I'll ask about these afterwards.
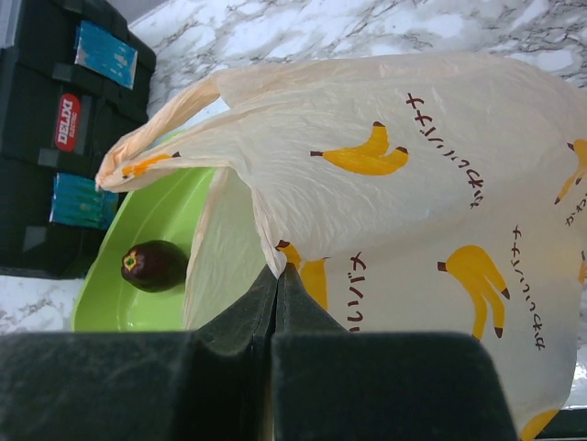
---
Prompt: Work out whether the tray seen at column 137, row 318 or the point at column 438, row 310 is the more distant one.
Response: My answer is the tray seen at column 137, row 318.

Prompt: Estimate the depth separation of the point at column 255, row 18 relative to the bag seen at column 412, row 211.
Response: I'd say 37.3 cm.

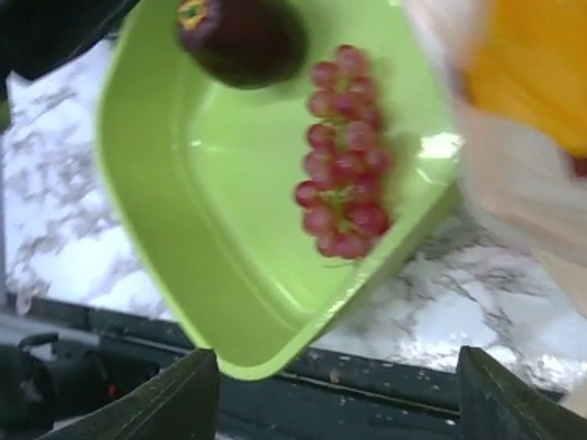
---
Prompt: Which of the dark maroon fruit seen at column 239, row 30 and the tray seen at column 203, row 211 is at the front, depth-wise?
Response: The dark maroon fruit.

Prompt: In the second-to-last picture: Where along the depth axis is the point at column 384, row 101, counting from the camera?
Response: Its depth is about 21.6 cm.

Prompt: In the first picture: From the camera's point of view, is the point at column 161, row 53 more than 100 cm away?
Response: no

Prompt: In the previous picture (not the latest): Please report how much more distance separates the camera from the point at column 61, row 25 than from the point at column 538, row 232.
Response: It's 26.2 cm farther away.

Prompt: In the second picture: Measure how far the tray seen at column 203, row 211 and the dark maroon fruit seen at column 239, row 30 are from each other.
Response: That's roughly 16.2 cm.

